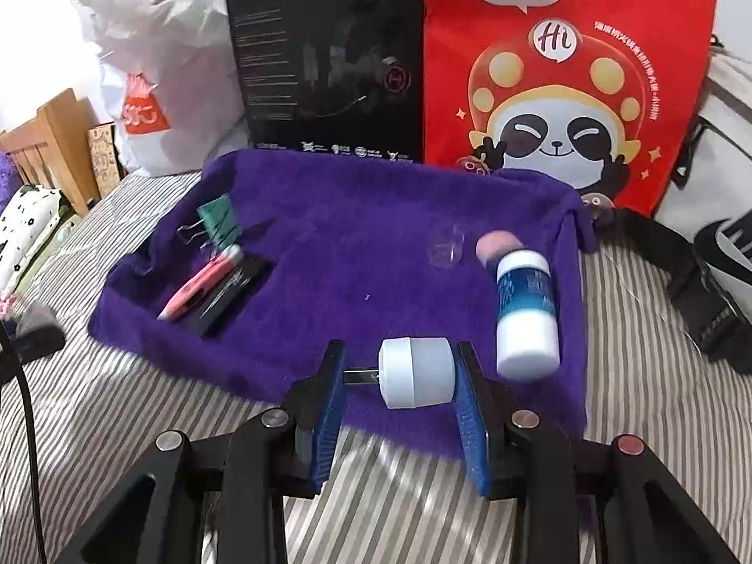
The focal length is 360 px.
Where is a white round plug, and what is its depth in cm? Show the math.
Location: (414, 372)
Edges: (378, 373), (455, 373)
Apparent span = 455 − 378 = 77 px
True span ≈ 2.4 cm
Distance = focal length × true span ÷ apparent span = 360 × 2.4 ÷ 77 = 11.2 cm
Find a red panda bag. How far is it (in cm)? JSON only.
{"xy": [561, 51], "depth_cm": 21.2}
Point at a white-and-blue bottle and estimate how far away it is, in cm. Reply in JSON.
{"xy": [526, 313], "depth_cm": 18.7}
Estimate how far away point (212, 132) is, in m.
0.359
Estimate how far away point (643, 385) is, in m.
0.186
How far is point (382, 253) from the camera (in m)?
0.269
